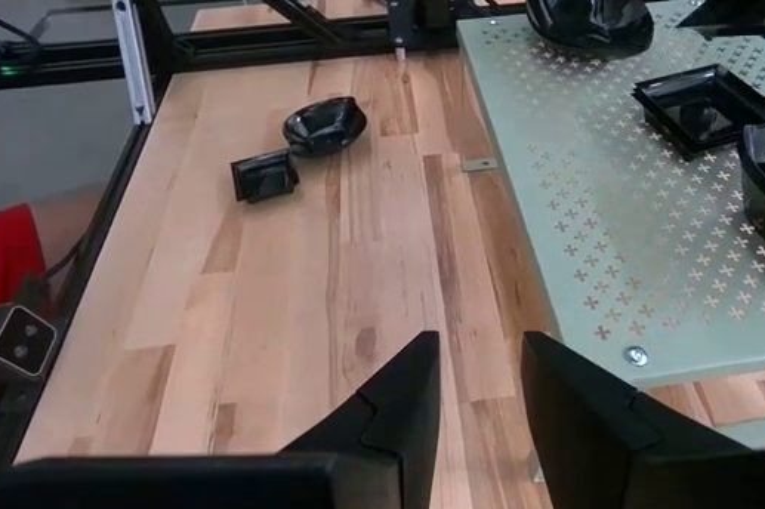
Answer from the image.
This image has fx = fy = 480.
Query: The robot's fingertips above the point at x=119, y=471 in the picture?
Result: Yes.
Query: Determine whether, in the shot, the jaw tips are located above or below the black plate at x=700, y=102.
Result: In the shot, the jaw tips are below the black plate at x=700, y=102.
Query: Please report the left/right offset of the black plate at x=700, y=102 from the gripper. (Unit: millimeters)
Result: Best guess: 148 mm right.
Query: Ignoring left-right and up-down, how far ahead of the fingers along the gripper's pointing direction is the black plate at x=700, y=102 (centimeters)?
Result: About 21.2 cm, forward only.
